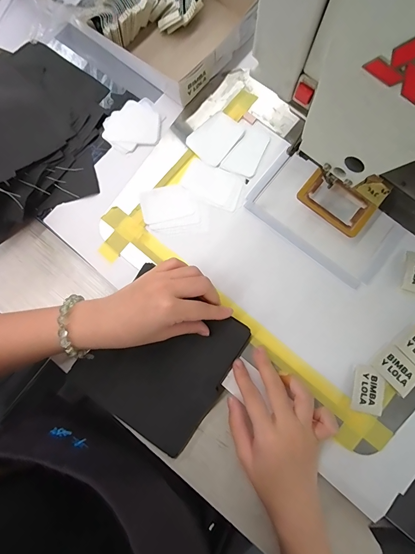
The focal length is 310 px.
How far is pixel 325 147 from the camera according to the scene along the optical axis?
271 millimetres

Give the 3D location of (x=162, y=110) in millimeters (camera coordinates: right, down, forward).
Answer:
(-58, -212, 391)

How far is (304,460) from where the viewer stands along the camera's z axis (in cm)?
28.0

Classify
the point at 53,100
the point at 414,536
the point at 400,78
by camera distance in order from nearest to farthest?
the point at 400,78, the point at 414,536, the point at 53,100

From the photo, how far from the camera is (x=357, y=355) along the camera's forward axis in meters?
0.34

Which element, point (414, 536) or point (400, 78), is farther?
point (414, 536)

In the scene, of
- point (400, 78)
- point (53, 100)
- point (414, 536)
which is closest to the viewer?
point (400, 78)

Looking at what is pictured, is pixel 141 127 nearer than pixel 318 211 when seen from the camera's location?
No

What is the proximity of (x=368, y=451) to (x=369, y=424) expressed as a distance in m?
0.03

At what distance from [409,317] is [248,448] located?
228 mm

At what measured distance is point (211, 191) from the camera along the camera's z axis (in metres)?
0.37

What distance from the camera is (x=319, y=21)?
194 mm

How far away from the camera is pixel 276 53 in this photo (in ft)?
0.75

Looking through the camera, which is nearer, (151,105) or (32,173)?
(32,173)

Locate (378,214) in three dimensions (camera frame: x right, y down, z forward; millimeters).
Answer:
(206, -75, 368)

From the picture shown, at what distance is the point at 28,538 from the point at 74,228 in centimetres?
28.8

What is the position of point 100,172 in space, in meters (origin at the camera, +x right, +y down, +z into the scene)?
(-0.133, -0.130, 0.381)

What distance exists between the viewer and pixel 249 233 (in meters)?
0.36

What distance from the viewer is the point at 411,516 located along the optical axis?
320 mm

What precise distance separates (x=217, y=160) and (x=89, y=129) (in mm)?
169

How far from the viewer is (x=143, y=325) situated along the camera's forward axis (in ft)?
0.92

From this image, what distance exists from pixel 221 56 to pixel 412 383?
17.26 inches

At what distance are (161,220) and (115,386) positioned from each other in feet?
0.65
